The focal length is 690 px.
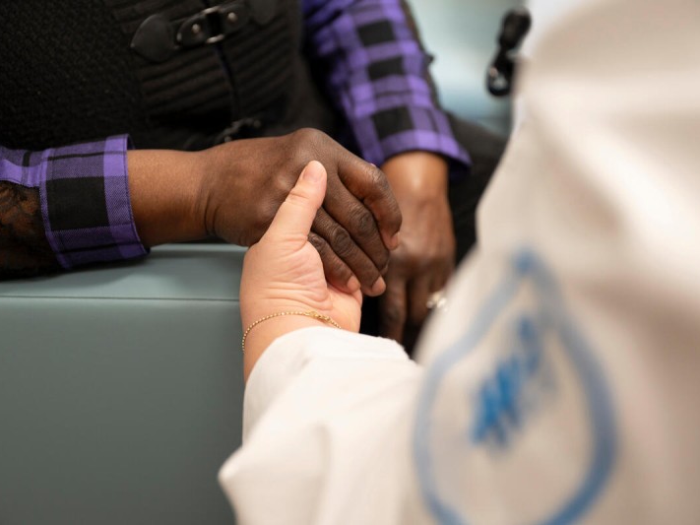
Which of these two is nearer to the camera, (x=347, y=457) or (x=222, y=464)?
(x=347, y=457)

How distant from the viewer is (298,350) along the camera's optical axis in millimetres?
420

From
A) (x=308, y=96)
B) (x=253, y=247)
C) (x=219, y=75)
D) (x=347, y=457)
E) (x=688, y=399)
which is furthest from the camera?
(x=308, y=96)

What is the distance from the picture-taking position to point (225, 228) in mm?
635

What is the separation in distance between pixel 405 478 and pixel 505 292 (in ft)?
0.33

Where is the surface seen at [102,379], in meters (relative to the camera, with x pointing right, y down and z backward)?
(-0.23, 0.11, -0.63)

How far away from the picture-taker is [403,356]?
17.4 inches

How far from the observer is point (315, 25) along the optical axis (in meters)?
0.91

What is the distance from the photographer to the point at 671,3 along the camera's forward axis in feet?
0.80

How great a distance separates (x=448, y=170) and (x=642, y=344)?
676mm

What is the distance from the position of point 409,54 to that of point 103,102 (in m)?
0.40

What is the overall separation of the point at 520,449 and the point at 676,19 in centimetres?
17

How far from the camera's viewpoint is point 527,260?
0.88 feet

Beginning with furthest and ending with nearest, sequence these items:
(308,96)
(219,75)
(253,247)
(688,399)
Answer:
(308,96) > (219,75) > (253,247) > (688,399)

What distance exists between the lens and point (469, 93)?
1362 millimetres

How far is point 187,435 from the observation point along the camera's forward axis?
662 mm

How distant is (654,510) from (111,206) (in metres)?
0.52

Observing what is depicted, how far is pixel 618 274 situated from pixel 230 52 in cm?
57

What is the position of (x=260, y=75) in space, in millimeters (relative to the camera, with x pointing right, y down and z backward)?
(-98, -205, -751)

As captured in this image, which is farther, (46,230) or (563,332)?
(46,230)

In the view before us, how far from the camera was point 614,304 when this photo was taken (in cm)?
24

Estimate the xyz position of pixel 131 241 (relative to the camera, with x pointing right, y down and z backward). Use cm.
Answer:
(-20, -2, -64)

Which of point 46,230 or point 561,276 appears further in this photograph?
point 46,230
